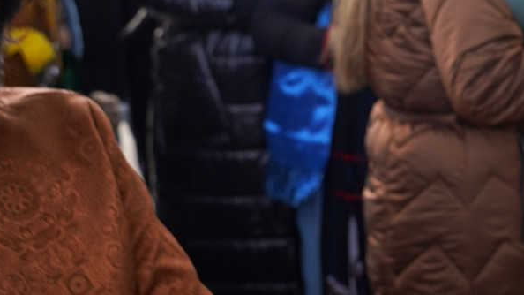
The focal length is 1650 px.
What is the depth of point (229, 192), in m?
2.67
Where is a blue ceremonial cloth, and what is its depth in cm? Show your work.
Position in the image: (299, 126)
Opposite edges: (288, 203), (320, 11)
Span in pixels = √((320 - 288)² + (203 - 11)²) = 195 px
Real span ≈ 30.4 cm
Depth = focal length · real span / span in pixels = 1650 · 30.4 / 195 = 257.2 cm
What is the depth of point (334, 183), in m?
2.51
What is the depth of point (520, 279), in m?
2.11
